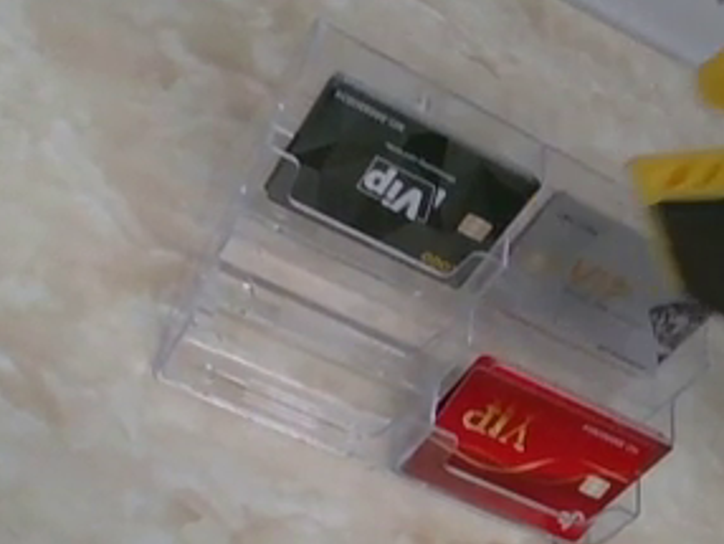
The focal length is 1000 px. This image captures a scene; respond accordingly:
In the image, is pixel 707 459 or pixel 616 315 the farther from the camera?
pixel 707 459

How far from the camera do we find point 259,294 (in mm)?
404

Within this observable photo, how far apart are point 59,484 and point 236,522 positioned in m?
0.063

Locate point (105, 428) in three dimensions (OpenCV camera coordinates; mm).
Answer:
(-88, 54, 334)

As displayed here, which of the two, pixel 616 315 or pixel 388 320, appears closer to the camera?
pixel 616 315

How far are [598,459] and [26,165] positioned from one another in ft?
0.819

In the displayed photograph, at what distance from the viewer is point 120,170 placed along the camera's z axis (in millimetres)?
404

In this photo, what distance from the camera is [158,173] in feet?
1.356

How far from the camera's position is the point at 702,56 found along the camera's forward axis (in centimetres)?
75.7

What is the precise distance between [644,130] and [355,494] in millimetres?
372

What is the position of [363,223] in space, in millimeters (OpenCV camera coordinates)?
(0, -18, 376)

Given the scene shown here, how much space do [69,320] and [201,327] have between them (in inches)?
2.02

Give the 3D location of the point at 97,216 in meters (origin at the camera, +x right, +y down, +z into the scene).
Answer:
(-0.103, -0.021, 0.384)

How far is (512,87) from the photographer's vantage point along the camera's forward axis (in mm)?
596

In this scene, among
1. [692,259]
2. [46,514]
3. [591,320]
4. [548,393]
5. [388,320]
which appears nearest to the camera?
[692,259]

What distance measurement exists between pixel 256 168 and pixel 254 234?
5.4 cm

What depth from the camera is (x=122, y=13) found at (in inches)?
18.03

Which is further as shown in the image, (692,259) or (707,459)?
(707,459)

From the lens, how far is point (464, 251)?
0.384 meters

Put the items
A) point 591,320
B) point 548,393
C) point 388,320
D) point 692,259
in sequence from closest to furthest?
point 692,259 < point 548,393 < point 591,320 < point 388,320

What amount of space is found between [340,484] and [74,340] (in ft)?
0.365

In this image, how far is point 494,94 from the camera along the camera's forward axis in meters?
0.581

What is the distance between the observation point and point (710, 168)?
27.2 centimetres
